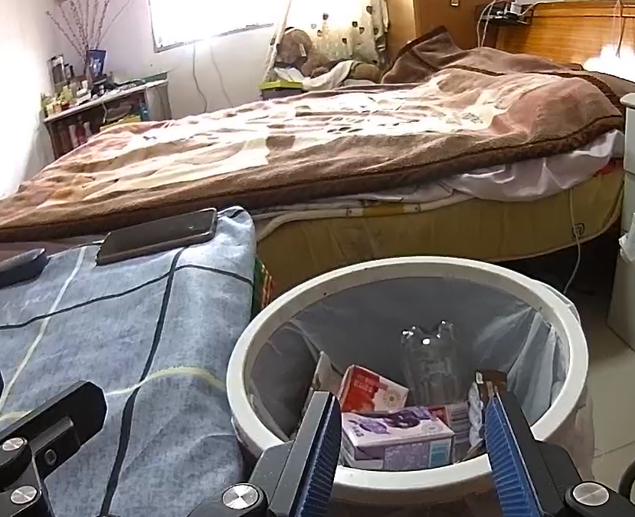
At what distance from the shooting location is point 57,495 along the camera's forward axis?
0.23 meters

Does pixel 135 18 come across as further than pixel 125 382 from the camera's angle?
Yes

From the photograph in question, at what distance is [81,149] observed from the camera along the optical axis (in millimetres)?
1680

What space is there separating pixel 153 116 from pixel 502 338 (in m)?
2.65

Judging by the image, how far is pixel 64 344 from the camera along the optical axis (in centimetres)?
39.0

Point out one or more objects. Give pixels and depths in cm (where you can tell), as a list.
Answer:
- bed (305, 150)
- purple-and-white box (397, 438): 27.9 cm
- pink-and-white carton (371, 388): 35.9 cm
- round white trash bin (408, 476): 20.6 cm
- clear plastic bottle (429, 357)

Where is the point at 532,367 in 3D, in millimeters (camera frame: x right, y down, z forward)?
(162, 82, 326)

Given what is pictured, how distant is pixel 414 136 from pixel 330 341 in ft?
2.42

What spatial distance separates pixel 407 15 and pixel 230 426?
2384 millimetres

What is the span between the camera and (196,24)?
2714 mm

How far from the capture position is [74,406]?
137 millimetres

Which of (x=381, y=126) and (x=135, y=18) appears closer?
(x=381, y=126)

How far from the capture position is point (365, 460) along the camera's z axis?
0.27 metres

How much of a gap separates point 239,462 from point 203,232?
1.114 ft

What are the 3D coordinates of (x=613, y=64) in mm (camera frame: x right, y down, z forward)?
(928, -663, 1227)

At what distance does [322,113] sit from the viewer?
1.64 m

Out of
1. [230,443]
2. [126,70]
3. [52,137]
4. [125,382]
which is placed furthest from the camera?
[126,70]

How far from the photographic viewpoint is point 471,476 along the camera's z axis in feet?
0.65
